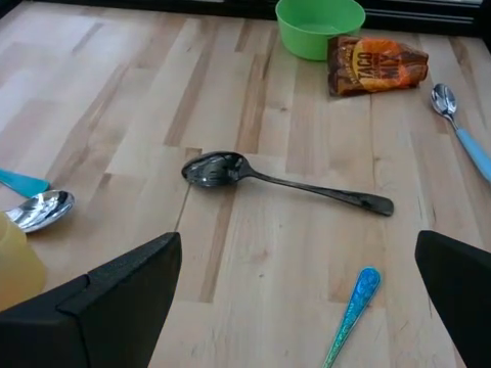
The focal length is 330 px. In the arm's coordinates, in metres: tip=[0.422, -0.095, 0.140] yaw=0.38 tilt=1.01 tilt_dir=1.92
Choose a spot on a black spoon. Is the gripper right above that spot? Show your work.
Black spoon: at (281, 184)
Going straight down, the gripper lands at: (275, 348)
Gap right in the picture ~ 0.007 m
Gap up in the picture ~ 0.142 m
Picture right, in the arm's axes = (cos(yaw), sin(yaw)) = (cos(0.38), sin(0.38)) = (0.929, 0.371)
Picture up, in the arm's axes = (-sin(yaw), cos(yaw)) = (-0.371, 0.929)
Move = gap right * picture right + gap up * picture up = 0.007 * (0.929, 0.371) + 0.142 * (-0.371, 0.929) = (-0.046, 0.135) m
New position = tip + move = (0.422, -0.095) + (-0.046, 0.135) = (0.376, 0.040) m
Distance to move = sqrt((-0.046)**2 + 0.135**2) = 0.143 m
Lined up (within 0.02 m)? 0.143 >= 0.02, so no
